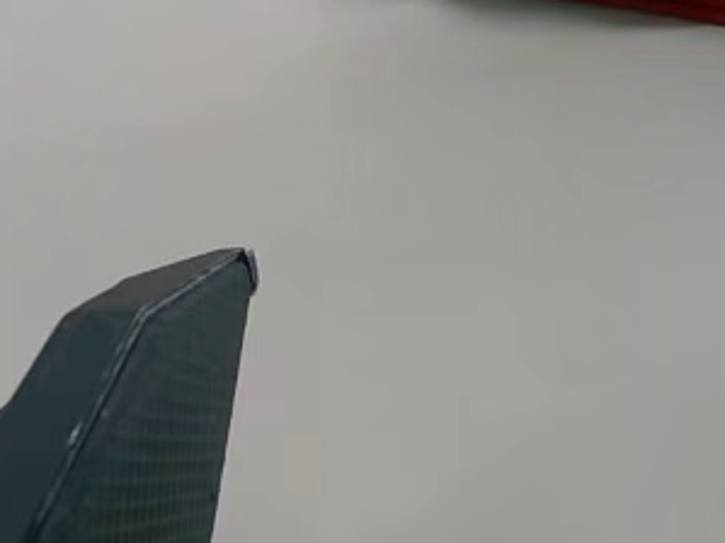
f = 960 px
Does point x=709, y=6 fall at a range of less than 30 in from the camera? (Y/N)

Y

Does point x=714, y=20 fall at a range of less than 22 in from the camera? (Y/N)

Y

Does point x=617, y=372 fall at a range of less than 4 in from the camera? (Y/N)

N

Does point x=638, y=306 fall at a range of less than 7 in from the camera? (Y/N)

N

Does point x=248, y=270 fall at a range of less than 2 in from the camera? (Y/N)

N

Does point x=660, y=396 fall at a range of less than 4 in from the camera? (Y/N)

N

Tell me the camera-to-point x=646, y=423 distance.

8.5 in

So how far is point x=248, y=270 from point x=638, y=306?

6.7 in

